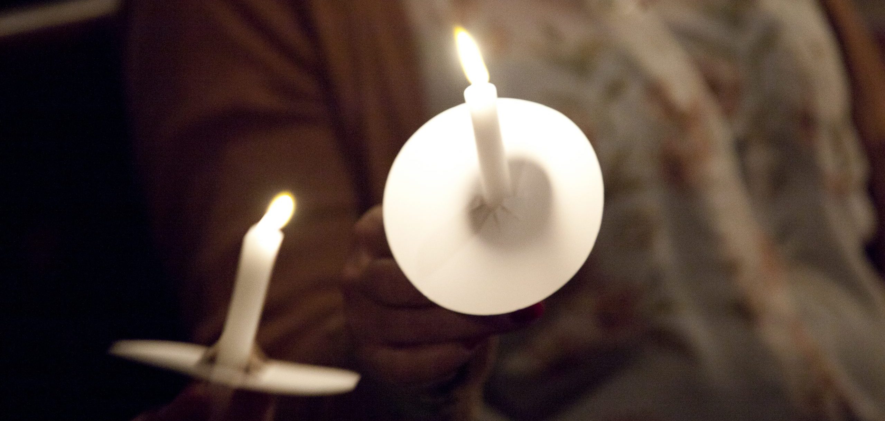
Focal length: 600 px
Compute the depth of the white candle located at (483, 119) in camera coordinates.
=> about 198 millimetres
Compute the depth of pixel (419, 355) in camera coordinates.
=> about 341 millimetres
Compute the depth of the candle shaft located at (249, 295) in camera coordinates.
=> about 239 millimetres
